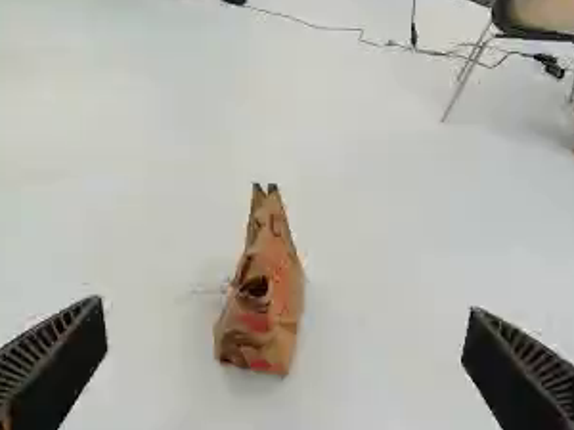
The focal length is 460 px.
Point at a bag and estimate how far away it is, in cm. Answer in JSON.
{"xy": [259, 323], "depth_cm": 98.7}
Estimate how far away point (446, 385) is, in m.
1.080
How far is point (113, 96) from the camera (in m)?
2.181
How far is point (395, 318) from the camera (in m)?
1.228
